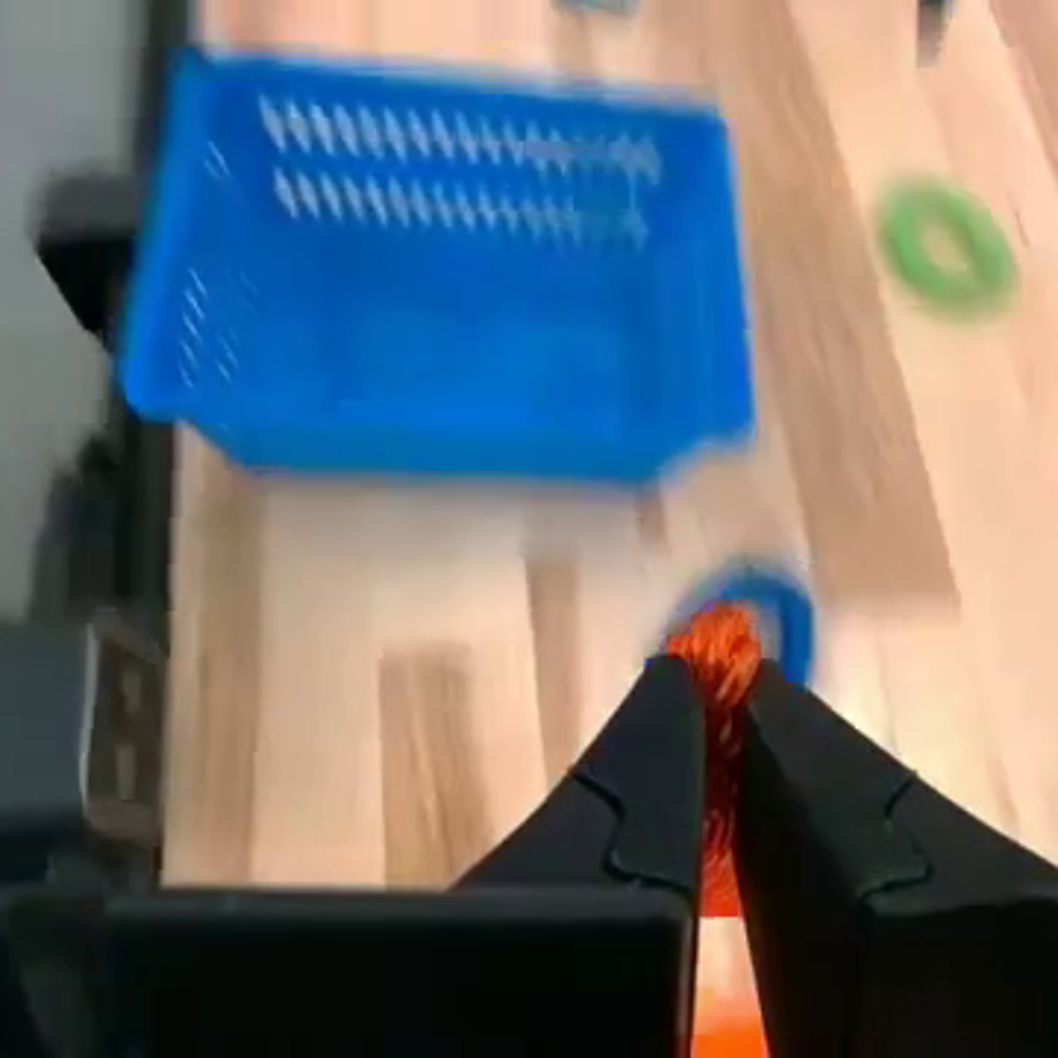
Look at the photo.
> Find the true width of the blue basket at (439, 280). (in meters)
Measured across, the blue basket at (439, 280) comes to 0.152 m.
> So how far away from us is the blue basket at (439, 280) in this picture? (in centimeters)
In this image, the depth of the blue basket at (439, 280) is roughly 31.4 cm.
